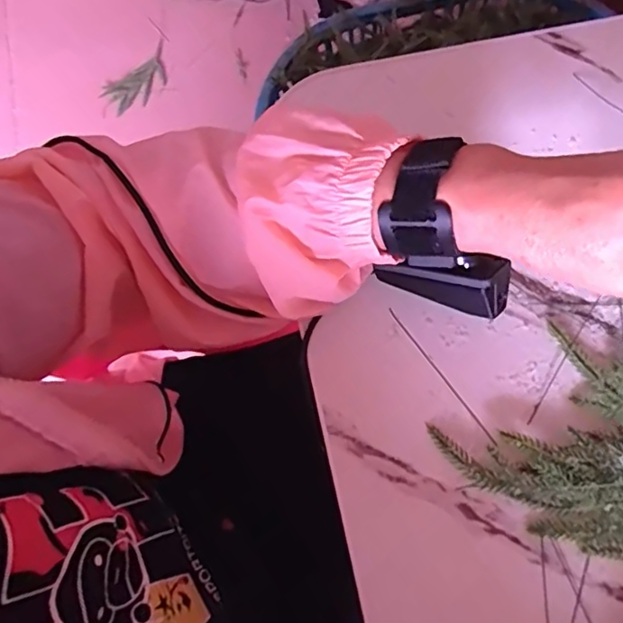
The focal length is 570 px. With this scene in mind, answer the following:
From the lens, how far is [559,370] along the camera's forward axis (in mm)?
318

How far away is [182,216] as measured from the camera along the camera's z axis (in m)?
0.289

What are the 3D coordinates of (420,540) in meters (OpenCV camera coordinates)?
(0.058, 0.117, 0.307)

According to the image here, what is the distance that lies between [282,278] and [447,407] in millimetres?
120

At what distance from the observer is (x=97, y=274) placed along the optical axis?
290 mm

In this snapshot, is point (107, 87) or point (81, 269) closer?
point (81, 269)

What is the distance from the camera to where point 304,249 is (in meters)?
0.281

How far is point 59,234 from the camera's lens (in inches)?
10.93

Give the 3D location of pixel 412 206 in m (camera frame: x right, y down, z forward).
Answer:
(0.046, -0.047, 0.247)

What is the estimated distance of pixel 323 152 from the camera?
27.3 centimetres

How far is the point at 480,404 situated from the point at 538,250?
0.121 m

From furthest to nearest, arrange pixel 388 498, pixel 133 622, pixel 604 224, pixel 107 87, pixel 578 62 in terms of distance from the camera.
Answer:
pixel 107 87 > pixel 578 62 > pixel 388 498 > pixel 133 622 > pixel 604 224

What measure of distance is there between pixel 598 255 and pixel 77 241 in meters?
0.232

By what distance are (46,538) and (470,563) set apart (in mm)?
197

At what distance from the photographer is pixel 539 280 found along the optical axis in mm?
330

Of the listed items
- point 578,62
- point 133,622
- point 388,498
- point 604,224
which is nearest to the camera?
point 604,224

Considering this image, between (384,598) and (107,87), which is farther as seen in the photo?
(107,87)

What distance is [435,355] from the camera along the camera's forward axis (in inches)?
12.82

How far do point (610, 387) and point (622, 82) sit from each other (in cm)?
21.1

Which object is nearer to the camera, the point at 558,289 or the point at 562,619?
the point at 562,619

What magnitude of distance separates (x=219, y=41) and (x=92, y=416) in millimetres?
1147

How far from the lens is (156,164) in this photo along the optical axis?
296mm

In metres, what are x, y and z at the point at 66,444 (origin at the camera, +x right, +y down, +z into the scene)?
(-0.107, 0.057, 0.278)
